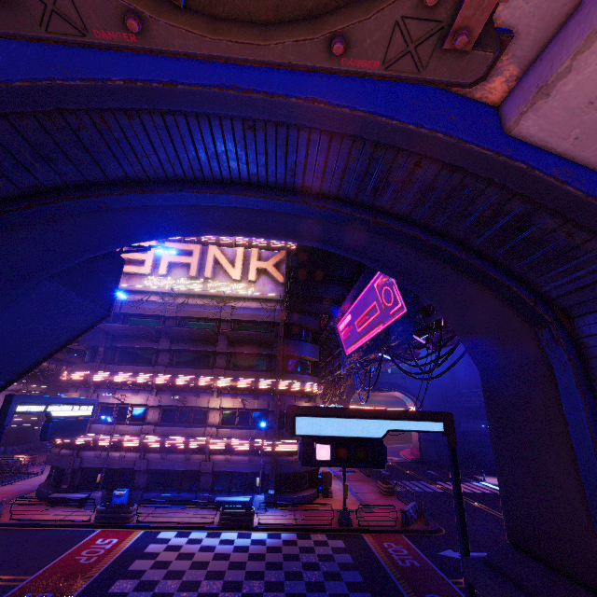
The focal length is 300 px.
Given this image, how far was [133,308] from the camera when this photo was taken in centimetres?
2738

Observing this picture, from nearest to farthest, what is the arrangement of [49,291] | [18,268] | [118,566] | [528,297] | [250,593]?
[528,297]
[18,268]
[49,291]
[250,593]
[118,566]

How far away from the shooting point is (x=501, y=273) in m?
5.83

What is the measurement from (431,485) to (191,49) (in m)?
40.9

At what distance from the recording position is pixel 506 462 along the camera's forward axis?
276 inches

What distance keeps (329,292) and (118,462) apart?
68.8ft

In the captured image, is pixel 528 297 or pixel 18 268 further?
pixel 18 268

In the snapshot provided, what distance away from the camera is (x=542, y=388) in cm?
619

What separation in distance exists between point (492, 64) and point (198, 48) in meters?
3.36

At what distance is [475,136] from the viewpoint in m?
4.08

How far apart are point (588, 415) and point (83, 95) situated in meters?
9.12

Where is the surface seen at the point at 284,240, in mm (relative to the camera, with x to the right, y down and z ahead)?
(-436, -1759, 9008)

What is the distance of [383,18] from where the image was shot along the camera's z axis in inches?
113

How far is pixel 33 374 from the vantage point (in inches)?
1833

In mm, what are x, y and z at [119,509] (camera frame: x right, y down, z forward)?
(-11258, 13316, 18812)

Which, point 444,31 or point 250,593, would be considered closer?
point 444,31

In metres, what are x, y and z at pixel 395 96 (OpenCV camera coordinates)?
(1.38, -2.86, 4.23)

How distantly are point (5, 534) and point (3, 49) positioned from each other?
24.7 m

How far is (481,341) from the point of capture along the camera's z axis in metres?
7.67

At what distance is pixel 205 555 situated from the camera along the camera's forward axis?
15578mm

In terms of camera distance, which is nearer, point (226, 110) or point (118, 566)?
point (226, 110)

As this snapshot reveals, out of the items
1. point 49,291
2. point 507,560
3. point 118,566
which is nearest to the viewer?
point 507,560

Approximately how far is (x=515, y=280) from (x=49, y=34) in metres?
7.70
